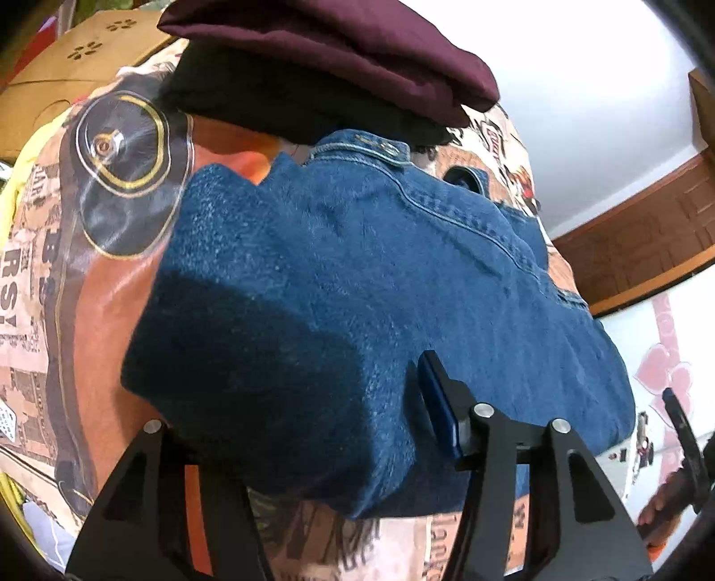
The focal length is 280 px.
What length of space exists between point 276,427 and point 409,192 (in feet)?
0.48

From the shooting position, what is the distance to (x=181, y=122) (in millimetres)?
163

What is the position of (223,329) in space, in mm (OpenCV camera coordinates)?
(-34, 10, 63)

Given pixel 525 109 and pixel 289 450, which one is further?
pixel 525 109

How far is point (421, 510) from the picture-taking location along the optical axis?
90 millimetres

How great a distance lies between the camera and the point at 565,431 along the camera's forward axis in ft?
0.19

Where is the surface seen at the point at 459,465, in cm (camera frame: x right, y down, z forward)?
(2.9, 5.1, 6.3)

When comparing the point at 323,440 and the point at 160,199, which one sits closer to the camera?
the point at 323,440

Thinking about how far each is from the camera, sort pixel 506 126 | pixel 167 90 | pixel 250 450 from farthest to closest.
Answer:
pixel 506 126, pixel 167 90, pixel 250 450

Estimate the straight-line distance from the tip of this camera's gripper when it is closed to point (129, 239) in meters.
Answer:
0.17

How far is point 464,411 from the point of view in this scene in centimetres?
7.3

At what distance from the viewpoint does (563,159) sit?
133.1 centimetres

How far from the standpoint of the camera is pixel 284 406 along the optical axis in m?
0.07

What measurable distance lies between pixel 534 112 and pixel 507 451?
1.80 metres

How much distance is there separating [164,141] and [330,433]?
0.766ft

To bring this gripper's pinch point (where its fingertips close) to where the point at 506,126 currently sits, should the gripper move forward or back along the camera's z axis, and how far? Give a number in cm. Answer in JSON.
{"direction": "forward", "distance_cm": 49.4}

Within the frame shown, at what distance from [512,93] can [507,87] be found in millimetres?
46

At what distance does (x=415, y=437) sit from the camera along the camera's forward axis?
0.09m

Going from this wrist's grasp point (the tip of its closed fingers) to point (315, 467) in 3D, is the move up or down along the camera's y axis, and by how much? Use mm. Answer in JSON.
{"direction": "down", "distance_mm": 21}

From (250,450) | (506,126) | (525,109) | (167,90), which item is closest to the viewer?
(250,450)

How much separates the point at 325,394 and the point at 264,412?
18mm

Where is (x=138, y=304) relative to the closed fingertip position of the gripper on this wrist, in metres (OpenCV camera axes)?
(-0.150, -0.024, 0.011)

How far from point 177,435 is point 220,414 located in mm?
18

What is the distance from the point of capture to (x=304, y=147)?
20.6cm

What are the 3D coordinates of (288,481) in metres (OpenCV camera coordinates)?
(-0.022, 0.061, 0.069)

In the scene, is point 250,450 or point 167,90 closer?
point 250,450

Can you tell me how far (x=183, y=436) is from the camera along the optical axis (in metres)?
0.06
